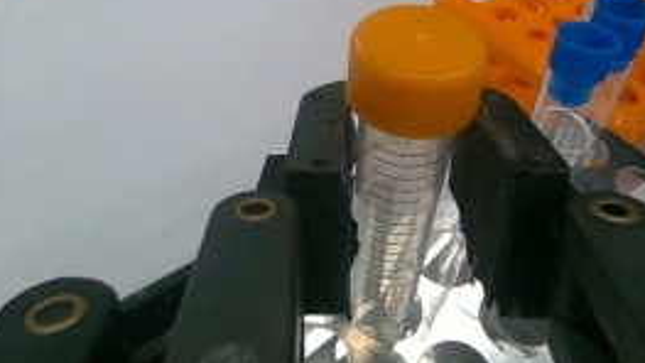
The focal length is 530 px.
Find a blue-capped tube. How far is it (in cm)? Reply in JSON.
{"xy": [584, 52], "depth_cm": 13.2}
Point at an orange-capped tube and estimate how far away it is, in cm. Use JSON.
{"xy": [418, 60], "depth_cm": 8.3}
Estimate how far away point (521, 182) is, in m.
0.077
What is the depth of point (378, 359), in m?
0.122
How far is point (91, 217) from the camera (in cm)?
22.0
